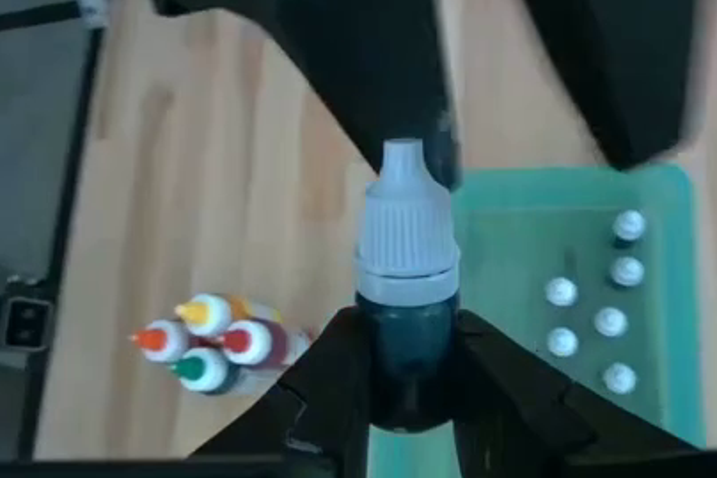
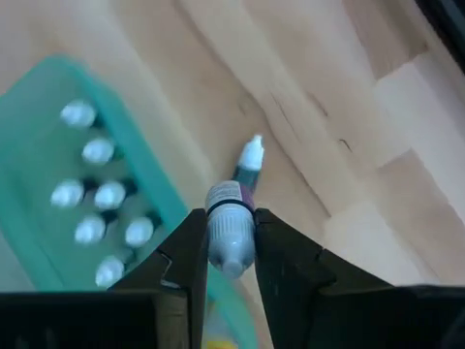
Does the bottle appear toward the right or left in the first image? left
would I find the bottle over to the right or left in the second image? left
